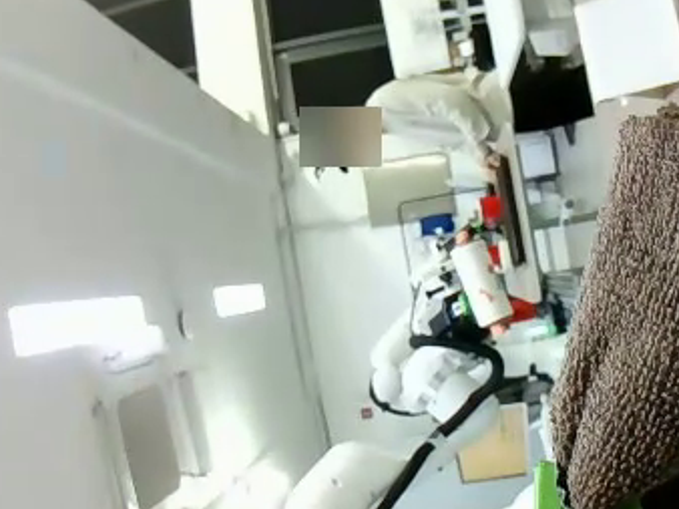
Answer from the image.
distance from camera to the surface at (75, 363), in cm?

Approximately 268.4 centimeters.

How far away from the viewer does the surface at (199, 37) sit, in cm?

I'd say 533.8 centimeters.

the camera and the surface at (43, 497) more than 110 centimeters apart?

yes

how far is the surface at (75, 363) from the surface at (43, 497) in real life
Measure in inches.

My estimate is 22.7 inches.

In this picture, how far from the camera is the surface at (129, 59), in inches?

About 147.4 inches.

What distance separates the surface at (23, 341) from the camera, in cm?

Roughly 239.9 centimeters from the viewpoint.

